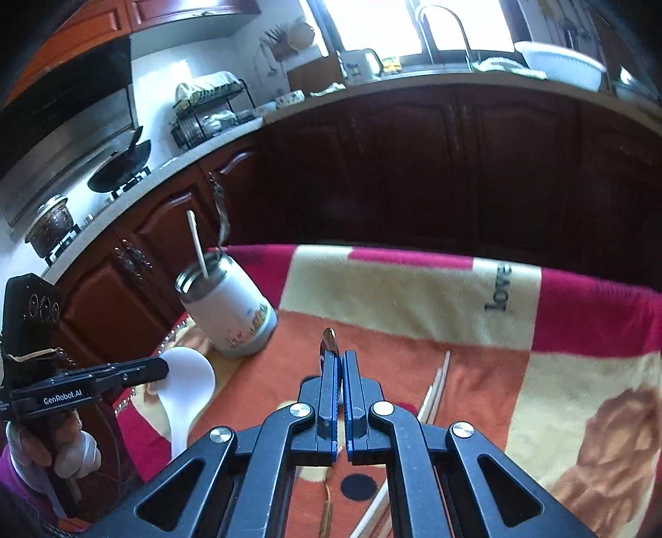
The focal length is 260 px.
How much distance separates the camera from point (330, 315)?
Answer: 13.1 in
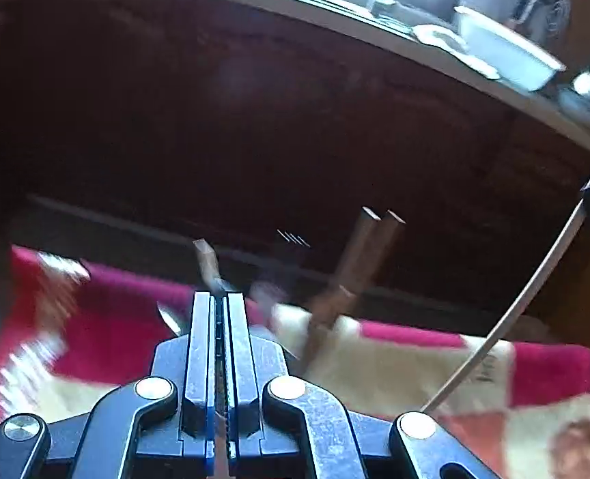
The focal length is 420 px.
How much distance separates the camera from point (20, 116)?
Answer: 34.9 in
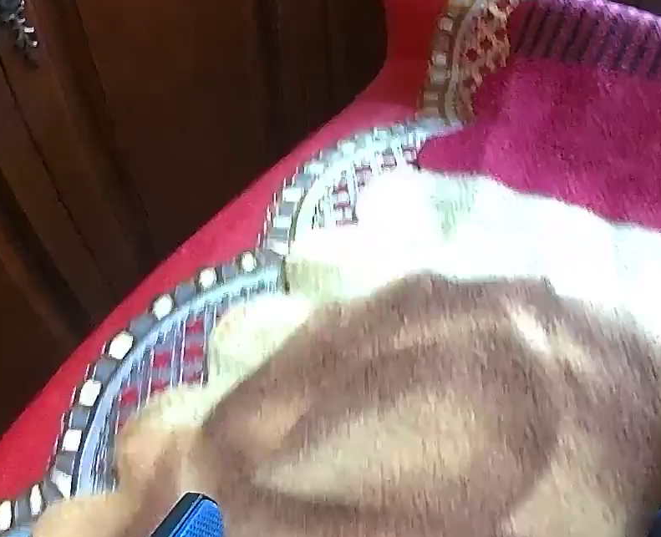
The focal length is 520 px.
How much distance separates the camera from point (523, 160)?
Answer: 7.0 in
